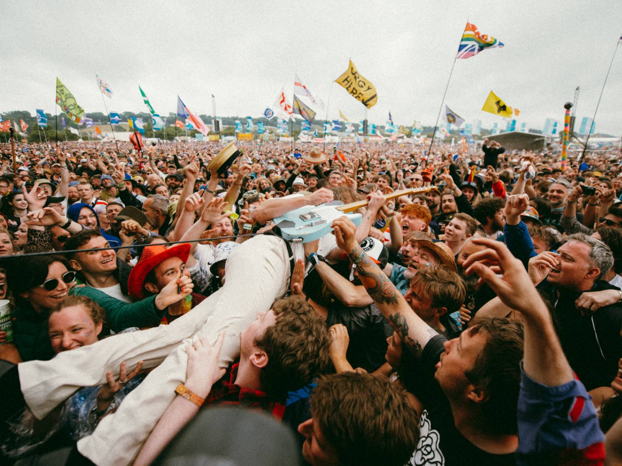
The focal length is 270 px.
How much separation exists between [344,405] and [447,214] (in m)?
5.50

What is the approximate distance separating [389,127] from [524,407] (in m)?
40.7

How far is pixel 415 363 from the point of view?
191cm

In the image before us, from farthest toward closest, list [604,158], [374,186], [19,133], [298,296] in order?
[19,133], [604,158], [374,186], [298,296]

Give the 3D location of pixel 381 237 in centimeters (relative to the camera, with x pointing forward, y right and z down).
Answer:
(410, 107, 7)

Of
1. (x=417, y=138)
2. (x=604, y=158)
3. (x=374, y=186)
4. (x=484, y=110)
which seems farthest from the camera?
(x=417, y=138)

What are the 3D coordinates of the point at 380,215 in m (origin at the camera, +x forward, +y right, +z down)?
(3.68, 0.95, -0.24)

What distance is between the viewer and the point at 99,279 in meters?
2.78

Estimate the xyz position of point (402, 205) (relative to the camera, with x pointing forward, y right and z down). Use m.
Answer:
(5.81, 1.99, -0.59)

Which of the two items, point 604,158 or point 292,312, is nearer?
point 292,312

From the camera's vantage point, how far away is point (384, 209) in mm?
3241

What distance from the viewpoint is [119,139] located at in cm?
6287

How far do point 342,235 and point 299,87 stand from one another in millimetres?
15824

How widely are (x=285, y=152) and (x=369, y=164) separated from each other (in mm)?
21859

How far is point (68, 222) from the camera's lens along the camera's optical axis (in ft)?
11.9

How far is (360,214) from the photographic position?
3602mm

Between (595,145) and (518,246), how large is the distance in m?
83.6

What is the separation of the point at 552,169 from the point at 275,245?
648 inches

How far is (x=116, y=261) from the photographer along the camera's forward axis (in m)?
2.89

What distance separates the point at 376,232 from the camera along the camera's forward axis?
12.6 feet

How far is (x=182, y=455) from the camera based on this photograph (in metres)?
0.98

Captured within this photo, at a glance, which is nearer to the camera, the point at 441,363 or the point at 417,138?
the point at 441,363

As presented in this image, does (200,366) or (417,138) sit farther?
(417,138)
